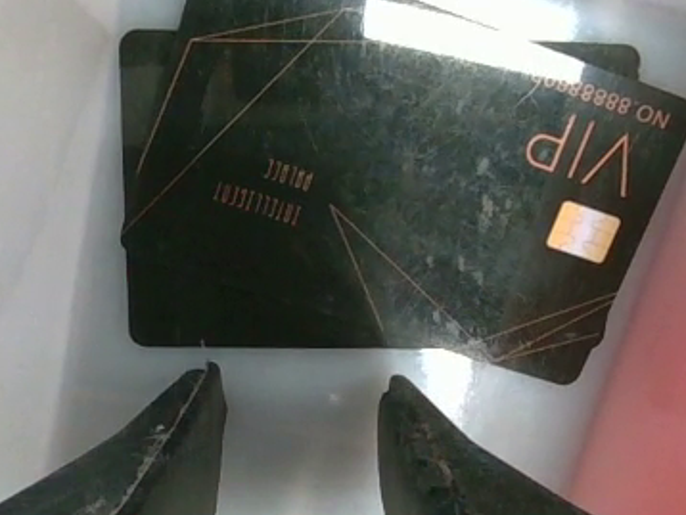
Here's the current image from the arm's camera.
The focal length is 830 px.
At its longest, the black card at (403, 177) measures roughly 84 mm.
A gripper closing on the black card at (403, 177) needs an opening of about 52 mm.
